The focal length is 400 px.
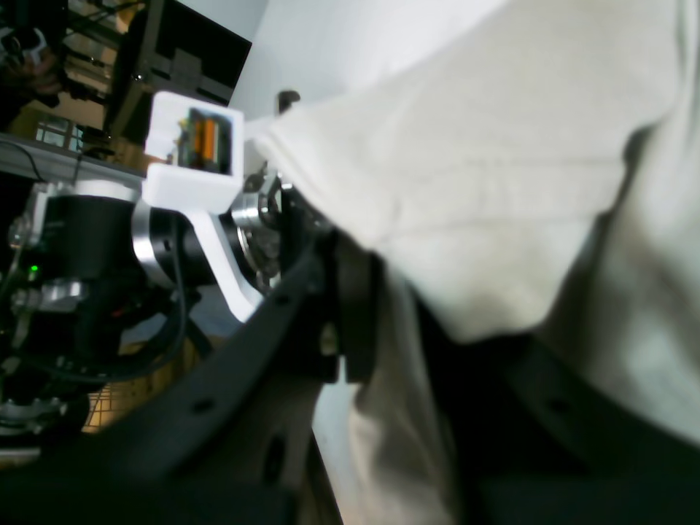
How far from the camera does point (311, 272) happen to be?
0.306 ft

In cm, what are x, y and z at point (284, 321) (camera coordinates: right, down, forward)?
(-1.2, 1.1, 7.8)

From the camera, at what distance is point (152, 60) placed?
118.7 centimetres

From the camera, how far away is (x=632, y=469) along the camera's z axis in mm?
44

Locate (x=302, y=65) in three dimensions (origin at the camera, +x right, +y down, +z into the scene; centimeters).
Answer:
(-4.6, -19.7, 40.4)

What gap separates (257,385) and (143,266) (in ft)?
0.59

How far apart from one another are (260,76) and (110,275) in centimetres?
37.5

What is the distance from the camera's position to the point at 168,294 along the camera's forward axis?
23.5 cm

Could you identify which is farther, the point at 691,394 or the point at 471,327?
the point at 691,394

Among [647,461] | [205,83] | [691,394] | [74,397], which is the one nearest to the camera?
[647,461]

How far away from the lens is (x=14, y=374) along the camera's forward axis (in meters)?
0.22

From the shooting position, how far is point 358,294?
0.09 meters

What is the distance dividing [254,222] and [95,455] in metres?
0.14

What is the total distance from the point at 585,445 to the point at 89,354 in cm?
23.9

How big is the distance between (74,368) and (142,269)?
0.209 feet

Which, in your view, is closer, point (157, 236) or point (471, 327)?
point (471, 327)

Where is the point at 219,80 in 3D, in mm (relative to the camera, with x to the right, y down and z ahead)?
(-409, -575, 1298)

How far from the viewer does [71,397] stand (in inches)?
9.90

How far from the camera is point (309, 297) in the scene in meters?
0.09

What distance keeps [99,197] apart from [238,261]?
8.3 cm

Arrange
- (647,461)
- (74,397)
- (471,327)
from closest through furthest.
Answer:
(647,461) < (471,327) < (74,397)

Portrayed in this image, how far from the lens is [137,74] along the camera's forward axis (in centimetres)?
118.2

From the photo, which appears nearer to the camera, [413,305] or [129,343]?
[413,305]
